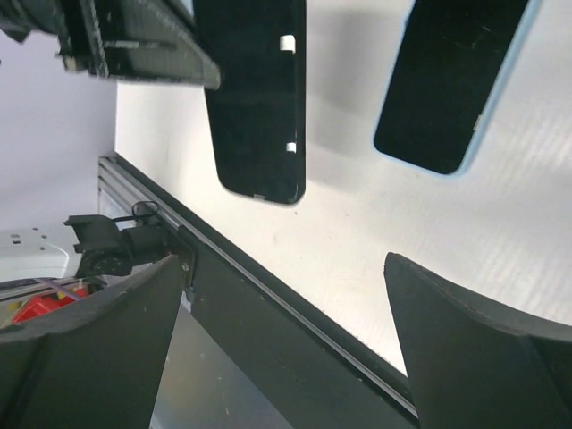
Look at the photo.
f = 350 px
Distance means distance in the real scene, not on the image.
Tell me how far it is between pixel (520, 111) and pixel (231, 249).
14.0 in
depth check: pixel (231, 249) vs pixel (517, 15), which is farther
Pixel (231, 249)
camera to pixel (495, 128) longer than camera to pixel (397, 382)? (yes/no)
No
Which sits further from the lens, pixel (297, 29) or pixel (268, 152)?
Pixel (268, 152)
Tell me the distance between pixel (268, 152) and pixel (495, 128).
6.2 in
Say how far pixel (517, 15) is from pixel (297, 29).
5.5 in
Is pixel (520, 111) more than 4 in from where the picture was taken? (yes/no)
Yes
